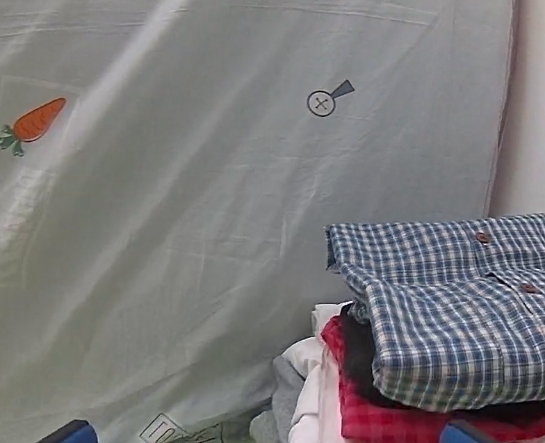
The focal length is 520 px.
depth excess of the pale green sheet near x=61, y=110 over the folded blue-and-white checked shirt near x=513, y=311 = 0.140 metres
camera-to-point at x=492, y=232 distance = 0.440 metres
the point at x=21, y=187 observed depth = 0.458 metres
